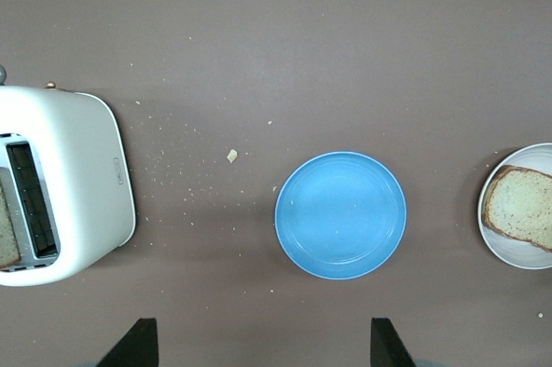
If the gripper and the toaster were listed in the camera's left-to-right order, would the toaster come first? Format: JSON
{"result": "yes"}
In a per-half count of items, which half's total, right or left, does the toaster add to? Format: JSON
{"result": "left"}
